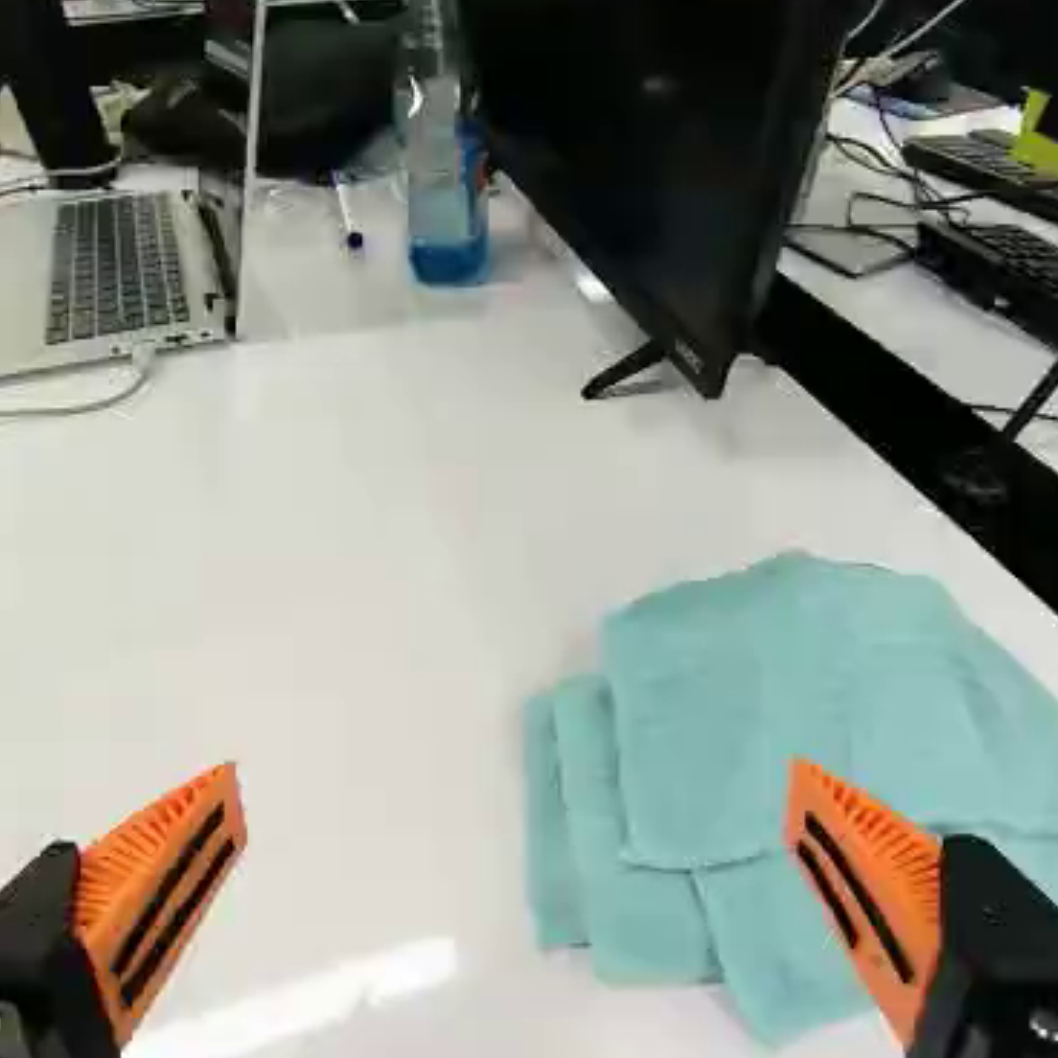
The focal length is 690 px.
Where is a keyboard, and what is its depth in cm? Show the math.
Location: (116, 274)
Endpoints: (54, 274), (176, 255)
Span in the image = sqrt((176 - 54)^2 + (274 - 255)^2) = 123 px
Real span: about 9.9 cm
Depth = focal length * real span / span in the image = 690 * 9.9 / 123 = 55.5 cm
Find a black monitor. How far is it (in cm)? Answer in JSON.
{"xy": [654, 50], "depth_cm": 37.5}
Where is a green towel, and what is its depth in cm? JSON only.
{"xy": [852, 668], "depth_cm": 27.9}
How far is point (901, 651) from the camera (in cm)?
28.0
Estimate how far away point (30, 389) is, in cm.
48.1
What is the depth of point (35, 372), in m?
0.494
